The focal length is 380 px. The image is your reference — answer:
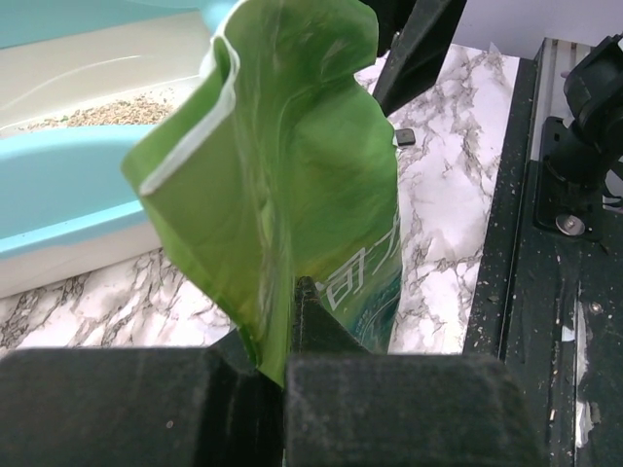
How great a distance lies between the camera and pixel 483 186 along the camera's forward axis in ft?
1.51

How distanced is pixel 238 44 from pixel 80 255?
1.116 ft

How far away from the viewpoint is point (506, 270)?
395 millimetres

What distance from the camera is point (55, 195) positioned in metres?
0.29

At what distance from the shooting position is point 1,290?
1.143ft

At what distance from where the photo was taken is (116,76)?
523 mm

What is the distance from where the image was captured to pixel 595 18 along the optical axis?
22.96 inches

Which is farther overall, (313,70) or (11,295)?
(11,295)

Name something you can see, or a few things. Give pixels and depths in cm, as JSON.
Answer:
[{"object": "black rail", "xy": [544, 243], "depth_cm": 41.3}]

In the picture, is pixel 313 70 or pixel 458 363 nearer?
pixel 458 363

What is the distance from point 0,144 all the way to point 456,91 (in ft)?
1.78

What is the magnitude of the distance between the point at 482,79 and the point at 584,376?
0.44 m

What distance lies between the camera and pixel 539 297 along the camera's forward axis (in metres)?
0.38

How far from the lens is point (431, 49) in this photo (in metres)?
0.21

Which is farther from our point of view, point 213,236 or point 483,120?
point 483,120

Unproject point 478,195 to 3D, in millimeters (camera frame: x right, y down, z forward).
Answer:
(195, -51, 451)

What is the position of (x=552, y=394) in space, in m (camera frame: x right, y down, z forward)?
(0.206, 0.135, 0.326)

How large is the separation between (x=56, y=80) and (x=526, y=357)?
639 millimetres
